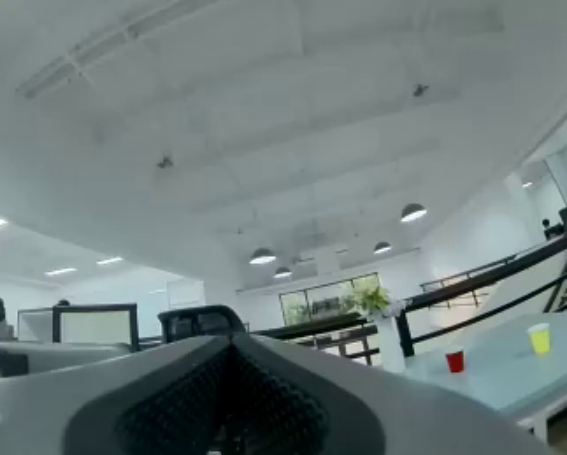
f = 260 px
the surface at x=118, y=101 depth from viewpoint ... 245.0cm.
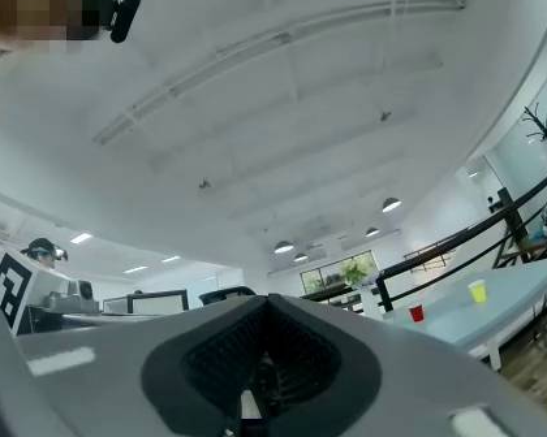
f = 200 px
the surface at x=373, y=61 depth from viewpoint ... 228.7cm.
